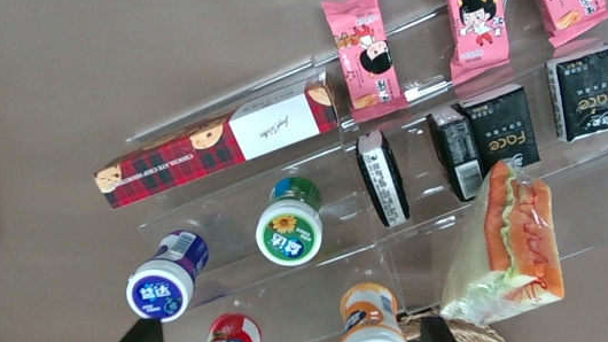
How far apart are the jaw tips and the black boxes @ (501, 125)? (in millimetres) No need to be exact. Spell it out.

Two hundred ninety-five millimetres.

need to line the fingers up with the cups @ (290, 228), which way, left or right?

Left.

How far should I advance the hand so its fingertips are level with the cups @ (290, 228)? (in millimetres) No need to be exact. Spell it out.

Two hundred seven millimetres.

